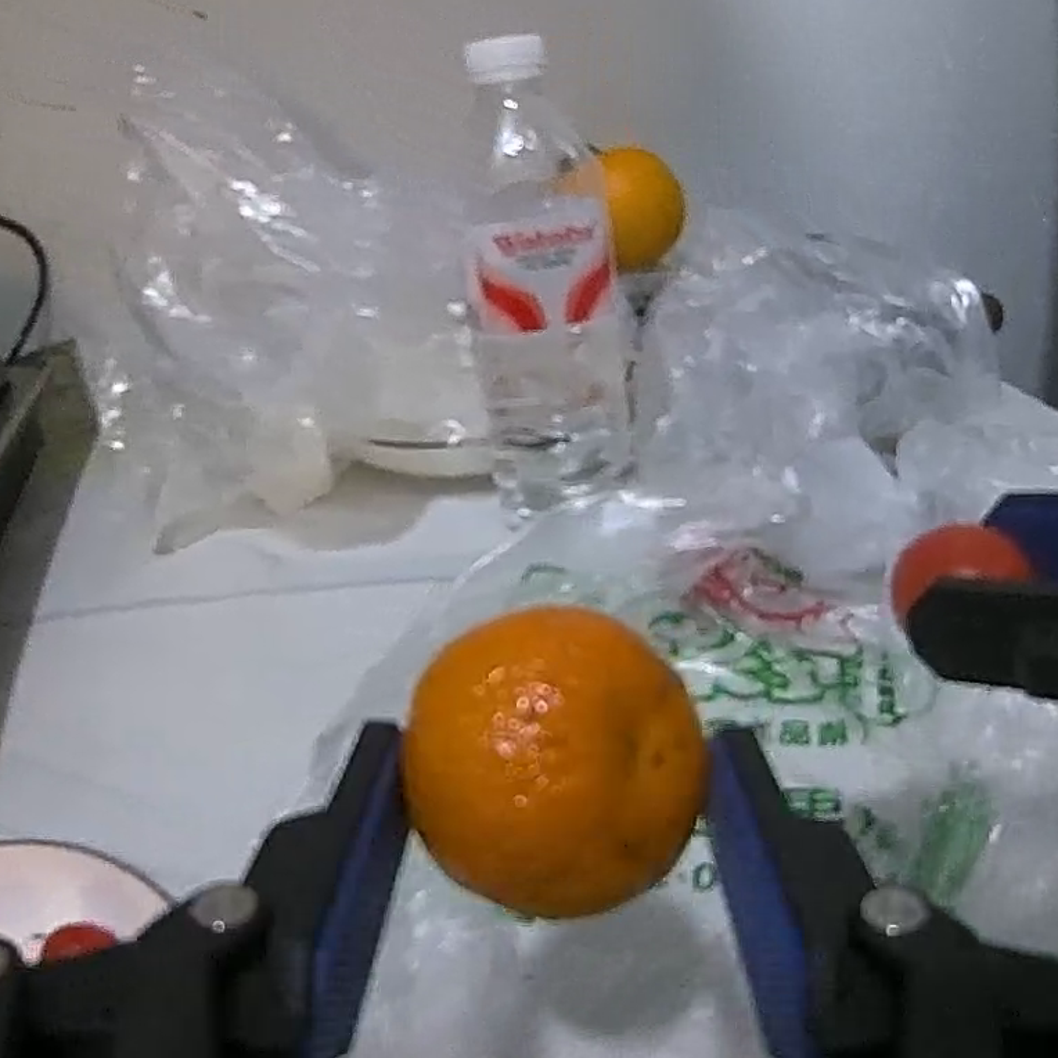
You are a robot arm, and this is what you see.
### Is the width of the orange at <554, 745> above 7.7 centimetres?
No.

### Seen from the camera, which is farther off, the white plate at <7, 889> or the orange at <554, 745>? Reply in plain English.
Between the white plate at <7, 889> and the orange at <554, 745>, the one lying at greater depth is the white plate.

